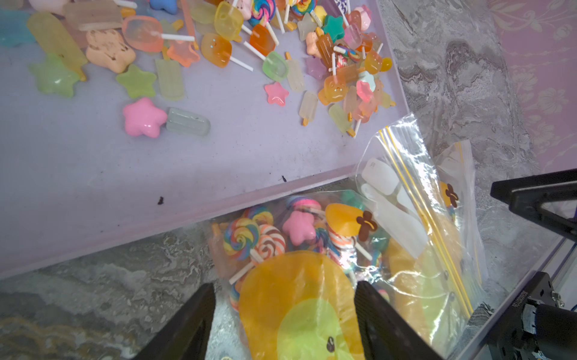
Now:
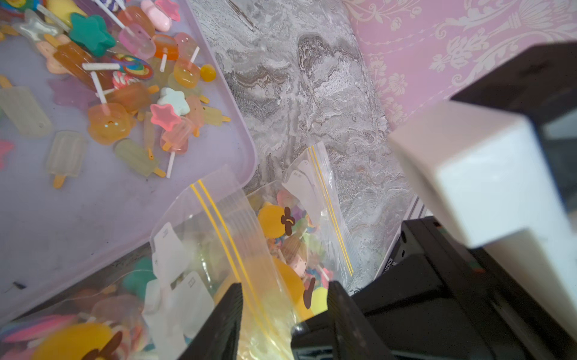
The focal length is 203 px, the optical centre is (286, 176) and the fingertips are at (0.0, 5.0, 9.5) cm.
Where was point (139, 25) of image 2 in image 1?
[355, 24]
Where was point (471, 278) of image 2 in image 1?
out of view
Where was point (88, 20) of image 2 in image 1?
[337, 19]
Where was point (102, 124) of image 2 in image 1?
[333, 89]
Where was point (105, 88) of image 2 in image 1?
[335, 65]
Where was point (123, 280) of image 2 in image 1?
[343, 194]
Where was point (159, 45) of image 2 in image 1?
[362, 39]
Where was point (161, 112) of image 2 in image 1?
[363, 87]
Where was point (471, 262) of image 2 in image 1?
out of view
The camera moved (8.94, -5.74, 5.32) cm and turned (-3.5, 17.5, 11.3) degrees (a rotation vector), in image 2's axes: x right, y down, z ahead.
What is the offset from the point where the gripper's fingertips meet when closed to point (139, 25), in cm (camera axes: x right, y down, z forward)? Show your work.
Same point in image 1: (355, 24)
Lens distortion: small
Corrected for the turn = (355, 24) rotated by (3.5, -17.5, -11.3) degrees = (260, 5)
Shift in x = 260 - 139 = 121 px
Pixels from centre = 260 - 286 = -26 px
Depth = (focal length * move right - pixels from centre * move ahead) / shift = (203 * 8.94 - (-26) * 5.32) / 121 = (1814.82 - (-138.32)) / 121 = 1953.14 / 121 = 16.1 cm
Right of the camera: about -11.7 cm
Down from the camera: about -11.3 cm
From the fingertips = (right, down, depth) - fingertips = (-11.7, -11.3, 16.1) - (0.0, 5.0, 9.5) = (-11.7, -16.3, 6.6) cm
Is that point where the fingertips would close? no
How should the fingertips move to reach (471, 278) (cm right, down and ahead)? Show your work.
Same point in image 1: out of view, so can't triangulate
Depth by eye: about 9.0 cm
Right of the camera: about 8.3 cm
Down from the camera: about 4.2 cm
From the fingertips = (right, down, depth) - fingertips = (8.3, 4.2, 9.0) - (0.0, 5.0, 9.5) = (8.3, -0.8, -0.5) cm
Is that point where the fingertips would close? no
